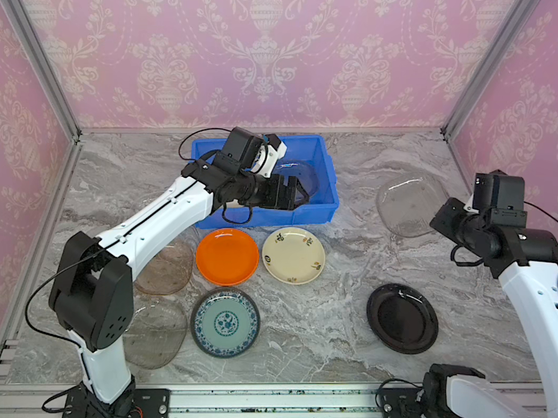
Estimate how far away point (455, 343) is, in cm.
83.4
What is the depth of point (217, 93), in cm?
116.5
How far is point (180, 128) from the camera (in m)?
1.266
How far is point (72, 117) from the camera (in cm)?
122.3
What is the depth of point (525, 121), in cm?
95.7
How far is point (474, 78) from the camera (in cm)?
110.0
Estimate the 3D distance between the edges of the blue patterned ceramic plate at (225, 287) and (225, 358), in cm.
14.7
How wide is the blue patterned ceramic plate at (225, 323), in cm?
15.2
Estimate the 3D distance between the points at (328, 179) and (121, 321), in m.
0.640
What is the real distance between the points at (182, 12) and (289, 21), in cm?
26.7
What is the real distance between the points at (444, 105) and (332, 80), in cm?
37.2
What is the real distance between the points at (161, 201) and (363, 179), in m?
0.723
